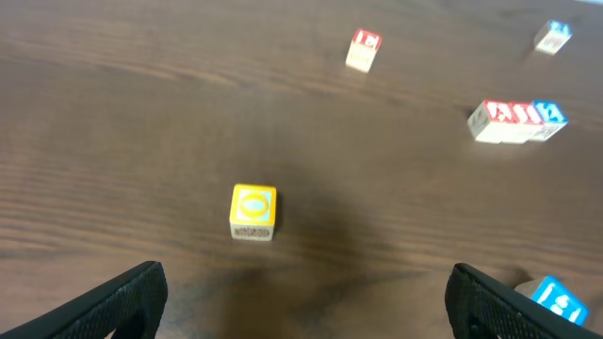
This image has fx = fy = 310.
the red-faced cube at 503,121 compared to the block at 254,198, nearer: The block.
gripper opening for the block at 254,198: 29 mm.
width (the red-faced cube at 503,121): 42 mm.
